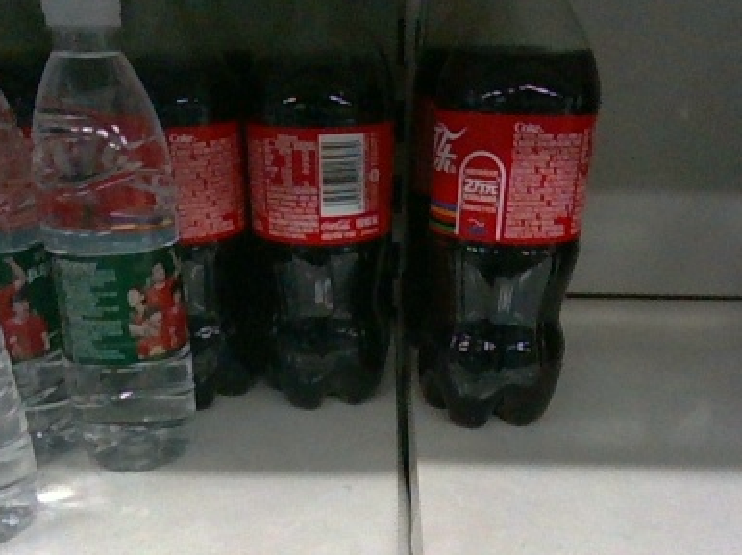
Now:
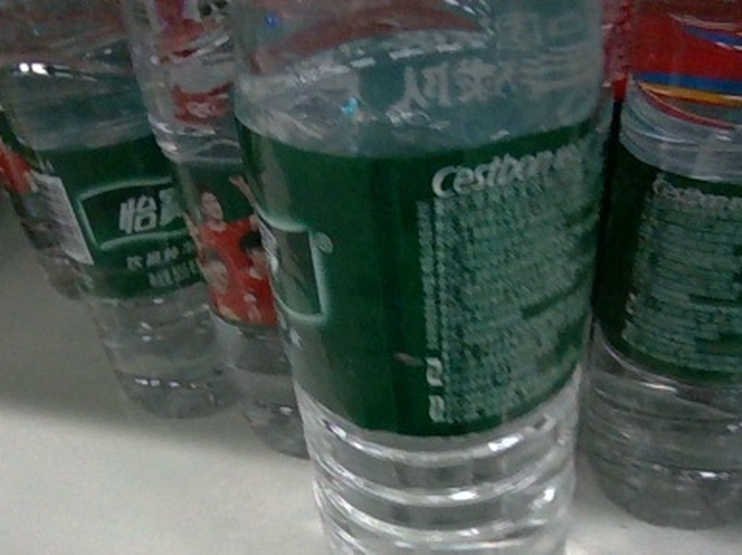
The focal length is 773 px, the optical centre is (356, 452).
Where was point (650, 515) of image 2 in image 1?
[113, 465]
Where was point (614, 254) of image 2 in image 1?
[50, 302]
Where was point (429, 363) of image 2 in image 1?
out of view
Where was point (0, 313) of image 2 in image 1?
out of view
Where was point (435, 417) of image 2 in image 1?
out of view
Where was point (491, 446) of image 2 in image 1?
out of view
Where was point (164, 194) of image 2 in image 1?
out of view
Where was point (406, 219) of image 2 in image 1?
out of view
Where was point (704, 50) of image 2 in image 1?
[54, 196]
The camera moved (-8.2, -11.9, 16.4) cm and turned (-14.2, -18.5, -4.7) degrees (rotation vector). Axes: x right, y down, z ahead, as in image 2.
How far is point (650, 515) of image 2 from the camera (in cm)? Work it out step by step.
Same point in image 1: (113, 465)
Lens distortion: small
With the camera's turn undone = (113, 465) rotated by (14.2, 18.5, 4.7) degrees = (376, 263)
Disparity in x = 376 − 650 = -274 px
Pixels from centre = 376 − 356 = 20 px
Depth = (focal length × move right − pixels from centre × move ahead) ÷ disparity = (773 × (-8.2) − 20 × 16.4) ÷ (-274) = (-6338.6 − 328) ÷ (-274) = -6666.6 ÷ (-274) = 24.3 cm
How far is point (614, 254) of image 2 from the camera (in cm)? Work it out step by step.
Same point in image 1: (50, 302)
Lens distortion: small
With the camera's turn undone = (50, 302) rotated by (14.2, 18.5, 4.7) degrees = (323, 91)
Disparity in x = 323 − 614 = -291 px
Pixels from centre = 323 − 356 = -33 px
Depth = (focal length × move right − pixels from centre × move ahead) ÷ disparity = (773 × (-8.2) − (-33) × 16.4) ÷ (-291) = (-6338.6 − (-541.2)) ÷ (-291) = -5797.4 ÷ (-291) = 19.9 cm
